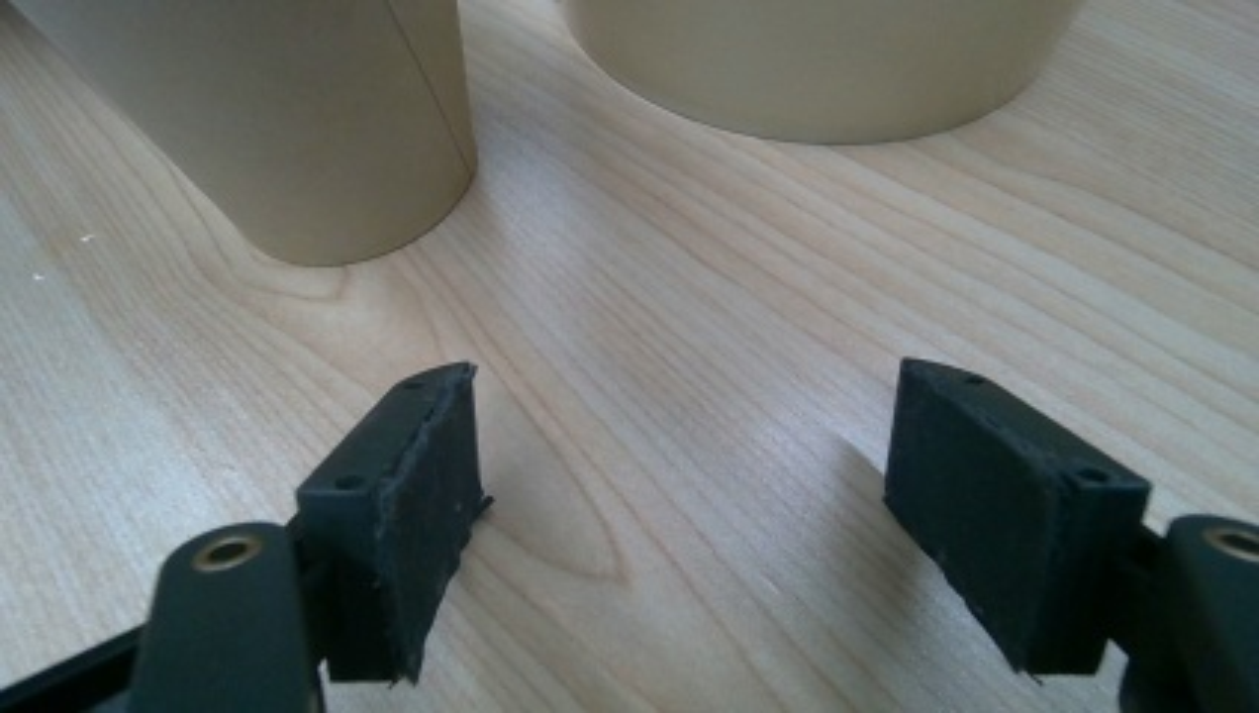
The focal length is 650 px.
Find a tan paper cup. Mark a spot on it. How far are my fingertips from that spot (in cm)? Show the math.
Where the fingertips would meet: at (679, 393), depth ≈ 11.2 cm
Tan paper cup: at (797, 69), depth ≈ 13.1 cm
Forward = object depth - fingertip depth = 13.1 - 11.2 = 1.9 cm
Right of the fingertips ≈ 2.5 cm
Down from the fingertips ≈ -6.5 cm
Straight-line distance = √(forward² + right² + down²) = √(1.9² + 2.5² + (-6.5)²) = 7.2 cm
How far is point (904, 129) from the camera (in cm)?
14.3
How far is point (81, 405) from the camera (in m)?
0.11
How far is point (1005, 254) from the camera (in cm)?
12.9
